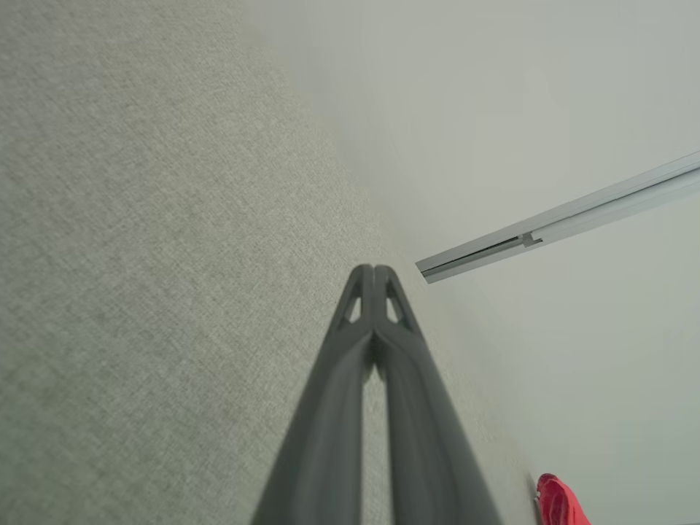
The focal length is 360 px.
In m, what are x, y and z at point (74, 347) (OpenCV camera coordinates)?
(-0.093, 0.029, 0.127)

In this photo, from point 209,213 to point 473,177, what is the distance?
56.5 cm

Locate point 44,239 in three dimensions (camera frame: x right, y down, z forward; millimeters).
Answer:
(-107, -8, 130)

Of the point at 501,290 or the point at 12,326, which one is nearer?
the point at 12,326

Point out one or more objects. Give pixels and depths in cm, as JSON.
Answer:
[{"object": "garment", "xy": [558, 503], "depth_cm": 45.8}]

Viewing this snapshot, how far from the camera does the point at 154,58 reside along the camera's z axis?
20.4 centimetres

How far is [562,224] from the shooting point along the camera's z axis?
2.120 feet

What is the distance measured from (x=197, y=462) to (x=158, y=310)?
0.062 m

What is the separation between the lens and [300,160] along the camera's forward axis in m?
0.291

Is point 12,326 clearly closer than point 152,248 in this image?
Yes

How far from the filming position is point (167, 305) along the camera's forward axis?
0.516ft

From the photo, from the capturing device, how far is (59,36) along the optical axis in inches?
6.37

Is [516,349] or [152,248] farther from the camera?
[516,349]

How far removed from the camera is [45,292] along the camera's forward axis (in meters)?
0.126

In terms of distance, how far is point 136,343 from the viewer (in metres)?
0.142

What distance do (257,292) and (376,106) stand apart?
538mm

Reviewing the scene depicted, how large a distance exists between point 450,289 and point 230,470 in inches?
27.40

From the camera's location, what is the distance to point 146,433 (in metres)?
0.135
